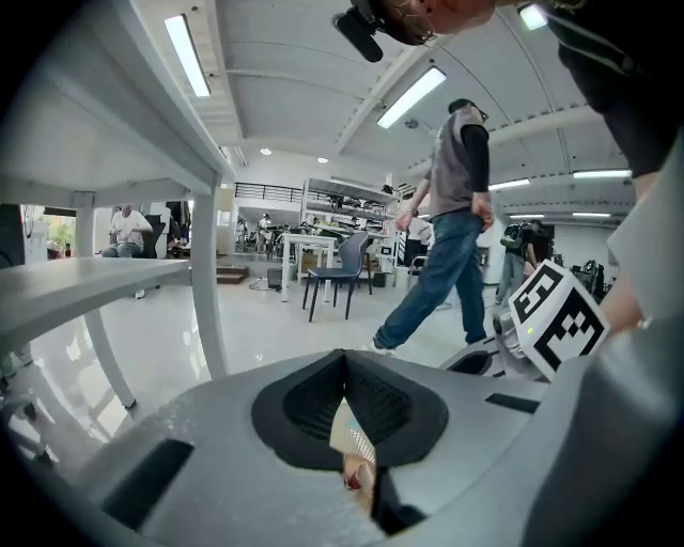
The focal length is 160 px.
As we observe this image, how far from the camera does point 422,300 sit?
73.2cm

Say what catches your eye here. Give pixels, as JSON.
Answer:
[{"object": "wrapper", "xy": [353, 441]}]

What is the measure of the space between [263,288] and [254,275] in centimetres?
87.0

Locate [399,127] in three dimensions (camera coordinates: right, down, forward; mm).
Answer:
(997, -2512, 2184)

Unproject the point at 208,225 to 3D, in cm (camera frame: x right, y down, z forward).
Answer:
(-27.5, -9.4, 27.3)

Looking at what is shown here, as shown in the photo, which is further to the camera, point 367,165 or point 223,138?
point 367,165

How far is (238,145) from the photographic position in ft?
7.944

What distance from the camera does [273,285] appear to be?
2327 mm

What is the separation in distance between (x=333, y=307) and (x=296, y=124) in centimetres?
319.7

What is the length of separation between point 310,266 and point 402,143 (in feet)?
9.917

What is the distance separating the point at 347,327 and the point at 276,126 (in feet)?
11.651

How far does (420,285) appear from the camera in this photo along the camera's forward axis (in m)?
0.759

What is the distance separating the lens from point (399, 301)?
2.170m

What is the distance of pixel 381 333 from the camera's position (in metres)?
0.824

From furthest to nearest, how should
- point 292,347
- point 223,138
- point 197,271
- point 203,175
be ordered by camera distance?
1. point 223,138
2. point 292,347
3. point 197,271
4. point 203,175

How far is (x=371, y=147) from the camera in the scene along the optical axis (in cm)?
294.2

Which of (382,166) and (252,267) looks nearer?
(252,267)

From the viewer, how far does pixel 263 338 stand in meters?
1.014
